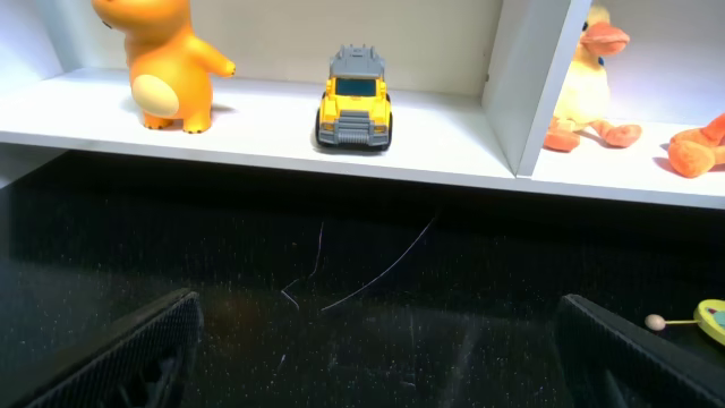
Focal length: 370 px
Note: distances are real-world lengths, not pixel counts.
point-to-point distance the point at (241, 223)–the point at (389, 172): 168 mm
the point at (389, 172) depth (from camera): 303 mm
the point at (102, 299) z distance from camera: 290 mm
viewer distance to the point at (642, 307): 302 mm
